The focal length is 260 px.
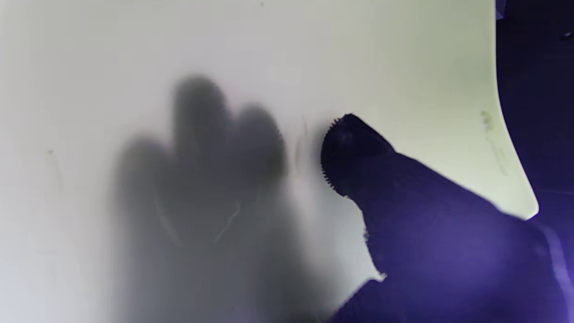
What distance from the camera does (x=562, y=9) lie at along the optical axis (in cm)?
201.1

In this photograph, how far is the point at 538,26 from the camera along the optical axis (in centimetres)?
211.0

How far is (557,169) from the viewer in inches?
69.82

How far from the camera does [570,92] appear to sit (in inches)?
72.87

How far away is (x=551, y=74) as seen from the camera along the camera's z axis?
1.981 m

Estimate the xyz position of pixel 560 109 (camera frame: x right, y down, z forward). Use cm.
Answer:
(196.1, -37.0, 187.2)

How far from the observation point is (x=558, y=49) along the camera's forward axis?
1.983 m

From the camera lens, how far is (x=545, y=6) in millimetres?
2085

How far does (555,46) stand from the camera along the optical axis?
2.003m

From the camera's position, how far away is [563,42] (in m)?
1.963
